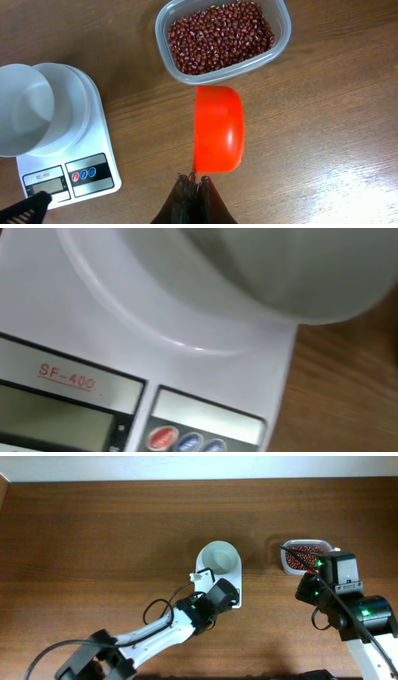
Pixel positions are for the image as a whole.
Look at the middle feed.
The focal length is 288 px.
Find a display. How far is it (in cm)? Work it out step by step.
Location: (48, 423)
Edge pixels: (41, 440), (52, 399)
Span in the image = √((52 − 41)² + (440 − 399)²) = 42 px
Physical span ≈ 1.8 cm
Depth = focal length × physical span ÷ span in the image = 288 × 1.8 ÷ 42 = 12.3 cm
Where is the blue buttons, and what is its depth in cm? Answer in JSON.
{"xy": [188, 445], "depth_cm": 14.4}
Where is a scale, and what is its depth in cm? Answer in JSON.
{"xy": [239, 384], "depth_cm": 15.1}
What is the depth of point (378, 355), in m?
0.23
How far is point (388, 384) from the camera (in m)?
0.24
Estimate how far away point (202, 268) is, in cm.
7.3
